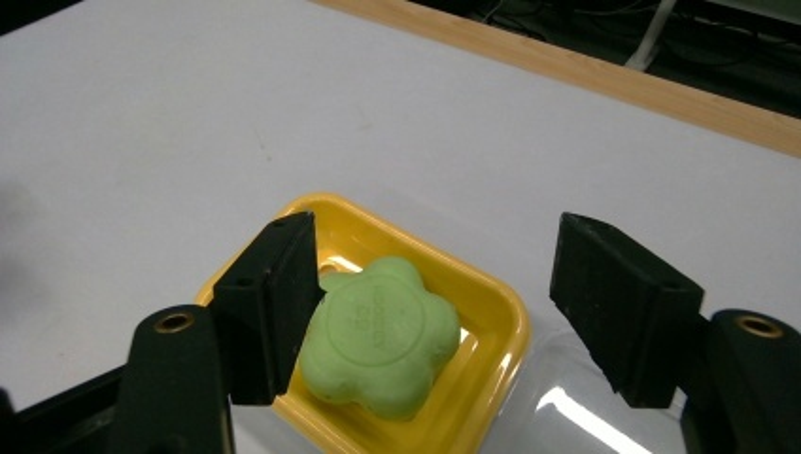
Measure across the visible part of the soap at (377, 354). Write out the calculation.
Real size ≈ 6.0 cm
Endpoints: (363, 407), (404, 259)
Size in the image = sqrt((404 - 363)^2 + (407 - 259)^2) = 154 px
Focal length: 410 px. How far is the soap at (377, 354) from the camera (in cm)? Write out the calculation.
Distance from the camera = focal length * real size / size in the image = 410 * 6.0 / 154 = 16.0 cm
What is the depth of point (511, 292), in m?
0.172
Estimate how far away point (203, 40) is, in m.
0.360
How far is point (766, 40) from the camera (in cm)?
141.0
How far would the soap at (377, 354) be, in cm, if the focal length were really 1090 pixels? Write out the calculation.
Distance from the camera = focal length * real size / size in the image = 1090 * 6.0 / 154 = 42.5 cm
